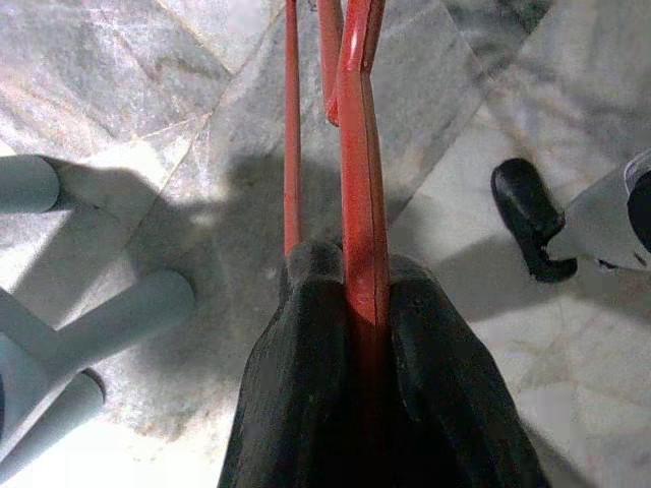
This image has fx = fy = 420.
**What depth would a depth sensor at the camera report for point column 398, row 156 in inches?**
24.4

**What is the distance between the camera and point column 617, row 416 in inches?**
26.6

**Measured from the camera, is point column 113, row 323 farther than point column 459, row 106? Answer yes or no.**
no

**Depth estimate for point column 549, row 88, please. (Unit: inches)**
23.9

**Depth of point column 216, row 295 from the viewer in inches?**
25.2

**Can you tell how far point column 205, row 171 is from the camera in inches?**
24.3

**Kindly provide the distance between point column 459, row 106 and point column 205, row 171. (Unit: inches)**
15.3

